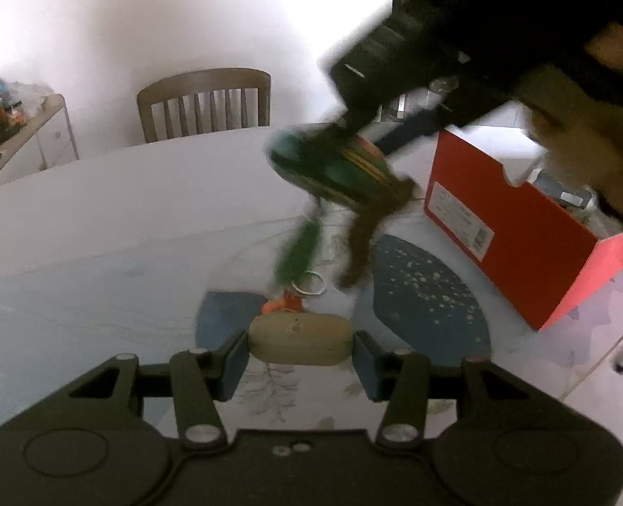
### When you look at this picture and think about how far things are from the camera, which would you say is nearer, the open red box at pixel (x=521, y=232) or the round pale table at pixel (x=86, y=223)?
The open red box

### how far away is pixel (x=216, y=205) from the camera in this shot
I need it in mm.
355mm

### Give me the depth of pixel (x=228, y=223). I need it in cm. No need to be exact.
33cm

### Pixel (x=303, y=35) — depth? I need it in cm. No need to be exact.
101cm

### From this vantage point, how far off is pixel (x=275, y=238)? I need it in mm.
321mm

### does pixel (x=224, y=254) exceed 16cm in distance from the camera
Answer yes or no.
Yes

